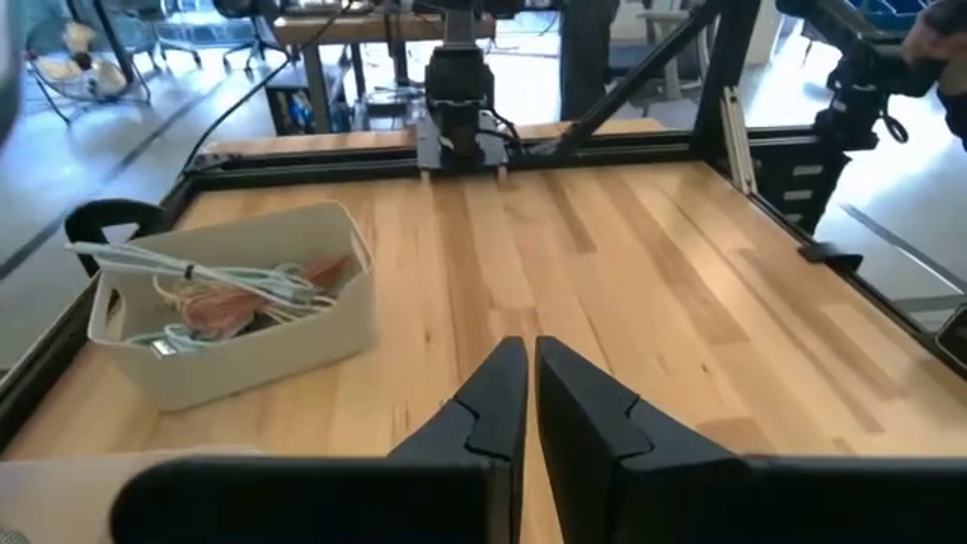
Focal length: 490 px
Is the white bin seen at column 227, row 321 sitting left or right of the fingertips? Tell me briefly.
Pretty sure it's left.
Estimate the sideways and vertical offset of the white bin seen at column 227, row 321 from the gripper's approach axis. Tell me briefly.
Move 0.212 m to the left and 0.106 m down.
